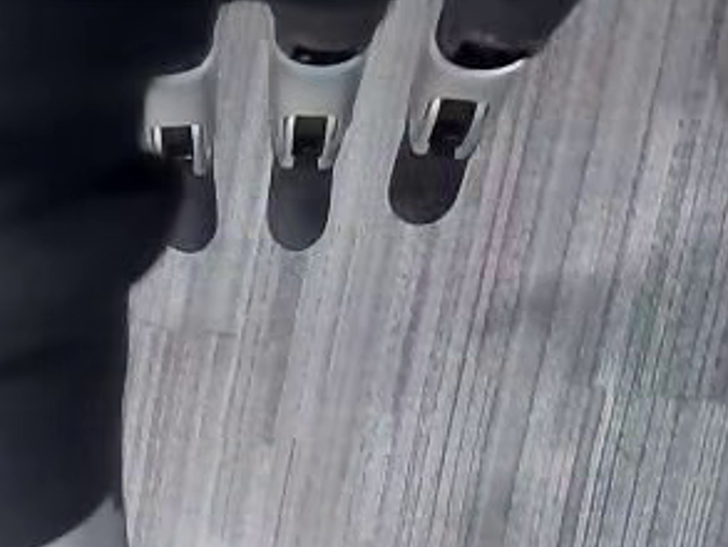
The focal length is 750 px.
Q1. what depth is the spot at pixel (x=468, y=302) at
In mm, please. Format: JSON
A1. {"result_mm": 614}

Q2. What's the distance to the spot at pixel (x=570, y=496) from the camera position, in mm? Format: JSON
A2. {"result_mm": 569}

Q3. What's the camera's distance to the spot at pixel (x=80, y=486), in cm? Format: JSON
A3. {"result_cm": 5.9}

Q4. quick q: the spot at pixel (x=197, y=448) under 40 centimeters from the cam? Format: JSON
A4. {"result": false}

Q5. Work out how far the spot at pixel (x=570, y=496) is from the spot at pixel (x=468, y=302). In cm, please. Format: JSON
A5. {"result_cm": 16.1}

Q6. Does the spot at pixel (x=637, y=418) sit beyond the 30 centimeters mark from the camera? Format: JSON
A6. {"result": true}

